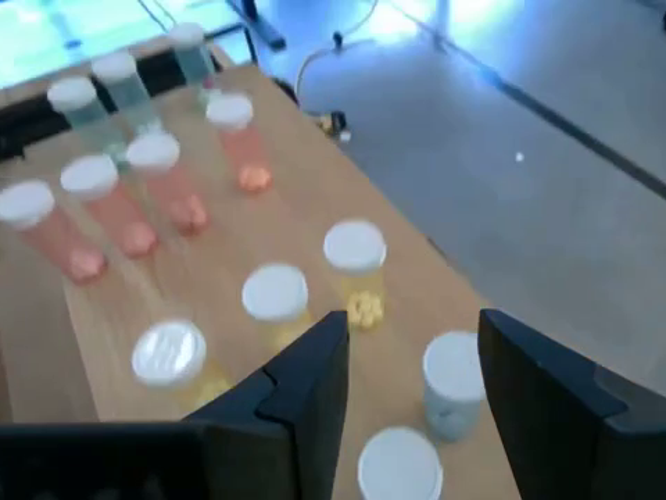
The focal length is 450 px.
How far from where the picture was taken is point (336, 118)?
191.3 cm

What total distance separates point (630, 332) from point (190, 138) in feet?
4.395

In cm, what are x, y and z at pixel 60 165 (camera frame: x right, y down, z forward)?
(-20.2, -6.2, 35.4)

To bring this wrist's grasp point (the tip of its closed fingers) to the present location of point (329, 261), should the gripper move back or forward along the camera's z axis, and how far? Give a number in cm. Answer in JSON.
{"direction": "forward", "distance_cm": 8.6}

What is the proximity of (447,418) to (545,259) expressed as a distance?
1396mm

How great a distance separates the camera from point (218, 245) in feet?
0.937

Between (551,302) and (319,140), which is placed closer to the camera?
(319,140)

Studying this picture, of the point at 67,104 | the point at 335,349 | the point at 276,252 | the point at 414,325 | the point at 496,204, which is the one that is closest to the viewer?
the point at 335,349

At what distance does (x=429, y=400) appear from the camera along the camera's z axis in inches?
6.85

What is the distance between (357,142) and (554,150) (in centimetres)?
79.4

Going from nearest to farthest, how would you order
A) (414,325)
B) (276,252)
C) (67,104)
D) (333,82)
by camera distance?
(414,325)
(276,252)
(67,104)
(333,82)

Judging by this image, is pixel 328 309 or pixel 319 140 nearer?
pixel 328 309

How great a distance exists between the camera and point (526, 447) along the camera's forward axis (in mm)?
77

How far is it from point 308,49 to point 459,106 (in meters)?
0.899

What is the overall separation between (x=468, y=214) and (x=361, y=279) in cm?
144.7

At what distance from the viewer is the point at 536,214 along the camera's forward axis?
4.998 ft

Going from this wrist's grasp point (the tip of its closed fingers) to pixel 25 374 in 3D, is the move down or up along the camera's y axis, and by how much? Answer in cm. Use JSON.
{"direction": "down", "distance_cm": 9.0}

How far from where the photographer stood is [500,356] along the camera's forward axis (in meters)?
0.087

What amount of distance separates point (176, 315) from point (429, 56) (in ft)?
7.392

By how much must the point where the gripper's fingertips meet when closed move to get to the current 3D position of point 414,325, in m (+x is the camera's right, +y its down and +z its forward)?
(0.021, 0.021, 0.127)

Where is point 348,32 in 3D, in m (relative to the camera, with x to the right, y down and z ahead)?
(0.089, -1.168, 2.411)

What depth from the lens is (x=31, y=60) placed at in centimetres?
248.7

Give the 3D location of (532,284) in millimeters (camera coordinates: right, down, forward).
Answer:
(627, 107, 1356)

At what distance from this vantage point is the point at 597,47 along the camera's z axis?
2.084 metres

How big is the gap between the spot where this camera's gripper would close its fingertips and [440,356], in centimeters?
6.0

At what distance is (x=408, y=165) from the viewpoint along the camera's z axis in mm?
1746

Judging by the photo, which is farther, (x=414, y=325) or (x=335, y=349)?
(x=414, y=325)
